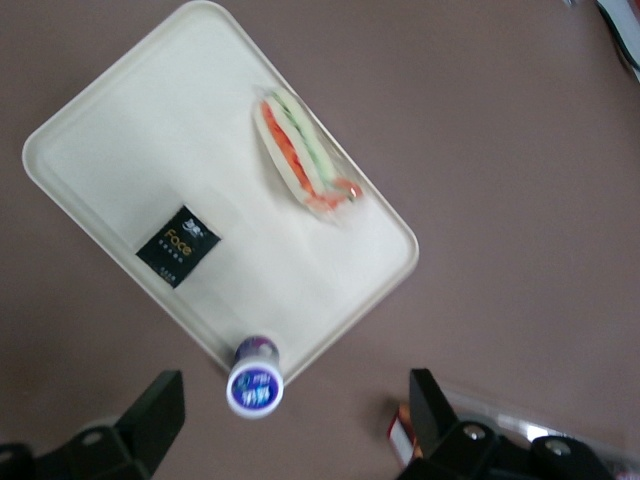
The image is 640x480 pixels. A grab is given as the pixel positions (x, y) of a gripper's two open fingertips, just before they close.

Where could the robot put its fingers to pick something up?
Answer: [[220, 376], [292, 376]]

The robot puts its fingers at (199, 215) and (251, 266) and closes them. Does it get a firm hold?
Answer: No

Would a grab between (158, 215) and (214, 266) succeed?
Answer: Yes

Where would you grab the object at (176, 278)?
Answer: [[157, 221], [208, 268]]

